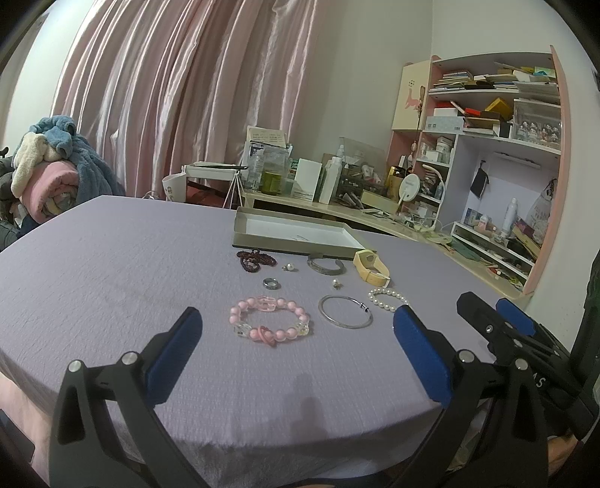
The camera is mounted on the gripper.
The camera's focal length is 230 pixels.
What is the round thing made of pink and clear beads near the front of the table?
It's a beaded bracelet.
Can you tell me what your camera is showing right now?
I see a cloth-covered table with bracelets and other small jewellery on it, in a room with pink curtains and a cluttered desk and shelves behind.
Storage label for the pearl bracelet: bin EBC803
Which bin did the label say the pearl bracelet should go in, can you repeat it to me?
Bin EBC803
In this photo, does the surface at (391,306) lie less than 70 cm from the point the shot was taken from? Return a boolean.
True
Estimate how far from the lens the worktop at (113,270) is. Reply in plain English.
Depth: 24.1 cm.
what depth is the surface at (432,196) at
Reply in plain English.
I'd say 109.0 cm.
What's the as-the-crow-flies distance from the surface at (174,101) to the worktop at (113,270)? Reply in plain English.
That's roughly 107.2 cm.
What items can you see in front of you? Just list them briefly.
Bracelets, a ring, a shallow tray, curtains, shelves, a pile of fabrics
